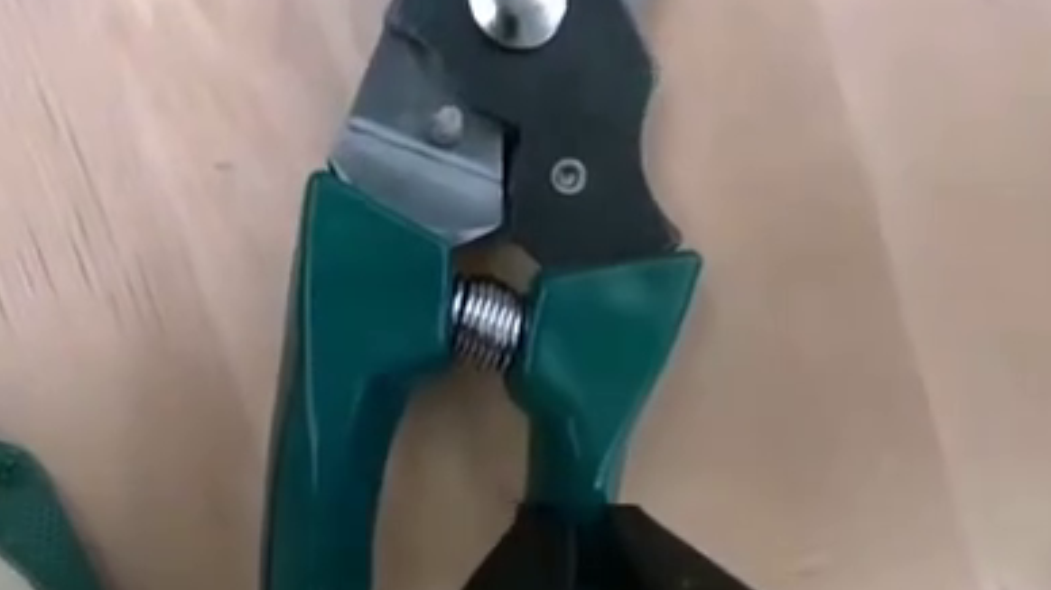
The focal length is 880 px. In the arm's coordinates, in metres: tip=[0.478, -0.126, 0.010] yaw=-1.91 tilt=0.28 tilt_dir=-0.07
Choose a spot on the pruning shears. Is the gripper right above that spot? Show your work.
Pruning shears: pixel (440, 304)
Where the gripper would land: (592, 509)
Offset right in the picture ≈ -0.019 m
Offset up in the picture ≈ 0.028 m
Picture right, in the arm's axes = (cos(yaw), sin(yaw)) = (cos(-1.91), sin(-1.91)) = (-0.333, -0.943)
Picture up, in the arm's axes = (-sin(yaw), cos(yaw)) = (0.943, -0.333)
Move = offset right × picture right + offset up × picture up = -0.019 × (-0.333, -0.943) + 0.028 × (0.943, -0.333) = (0.033, 0.009) m
Goal = tip + move = (0.478, -0.126) + (0.033, 0.009) = (0.511, -0.117) m
Length of the move = √(0.033² + 0.009²) = 0.034 m
Lined up (within 0.02 m)? 0.034 ≥ 0.02, so no
